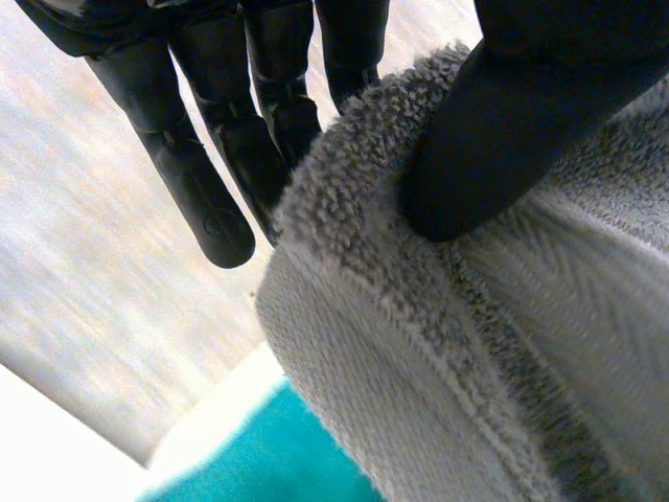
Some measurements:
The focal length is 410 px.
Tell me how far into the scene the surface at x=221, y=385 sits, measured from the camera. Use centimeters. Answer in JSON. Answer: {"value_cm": 59.5}
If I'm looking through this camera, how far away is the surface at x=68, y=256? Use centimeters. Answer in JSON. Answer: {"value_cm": 52.0}
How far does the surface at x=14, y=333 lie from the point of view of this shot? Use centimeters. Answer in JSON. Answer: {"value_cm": 52.0}
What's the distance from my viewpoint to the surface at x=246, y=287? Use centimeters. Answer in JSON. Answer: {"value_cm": 58.2}
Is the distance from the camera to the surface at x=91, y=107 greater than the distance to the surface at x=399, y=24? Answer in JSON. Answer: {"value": false}
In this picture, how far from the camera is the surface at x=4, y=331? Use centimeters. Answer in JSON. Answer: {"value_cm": 51.7}
